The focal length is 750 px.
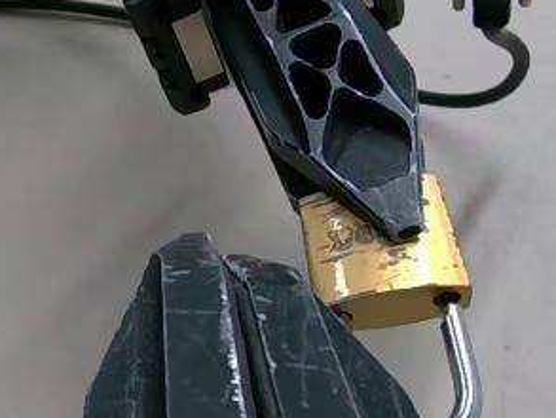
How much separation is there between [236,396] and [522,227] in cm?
25.7

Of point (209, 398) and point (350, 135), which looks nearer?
point (209, 398)

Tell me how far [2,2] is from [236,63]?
23.2cm

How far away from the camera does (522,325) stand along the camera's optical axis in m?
0.271

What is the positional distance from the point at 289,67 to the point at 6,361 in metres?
0.142

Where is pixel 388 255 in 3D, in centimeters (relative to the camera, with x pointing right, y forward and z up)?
(1.7, 12.5, -0.8)

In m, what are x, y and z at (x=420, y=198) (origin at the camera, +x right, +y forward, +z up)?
(0.023, 0.128, 0.002)

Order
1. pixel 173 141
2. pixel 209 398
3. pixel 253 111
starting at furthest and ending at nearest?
pixel 173 141
pixel 253 111
pixel 209 398

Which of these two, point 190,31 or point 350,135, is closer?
point 350,135

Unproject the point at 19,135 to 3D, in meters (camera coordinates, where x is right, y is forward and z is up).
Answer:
(-0.102, 0.286, 0.029)

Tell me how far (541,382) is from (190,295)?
0.685 ft

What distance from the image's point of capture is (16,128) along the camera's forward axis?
0.945 feet

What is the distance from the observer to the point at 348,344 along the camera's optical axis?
7.4 cm

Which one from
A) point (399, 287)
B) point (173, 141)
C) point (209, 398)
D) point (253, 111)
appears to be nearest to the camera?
point (209, 398)

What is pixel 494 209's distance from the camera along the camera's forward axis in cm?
30.6

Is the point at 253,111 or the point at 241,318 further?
the point at 253,111

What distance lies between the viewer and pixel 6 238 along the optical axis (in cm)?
25.2

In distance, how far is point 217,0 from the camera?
14.9cm

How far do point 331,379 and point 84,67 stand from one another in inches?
10.91

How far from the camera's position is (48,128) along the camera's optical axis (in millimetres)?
292

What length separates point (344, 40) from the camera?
0.137 metres

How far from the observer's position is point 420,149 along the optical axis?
5.27 inches

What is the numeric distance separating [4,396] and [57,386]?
1.6 centimetres
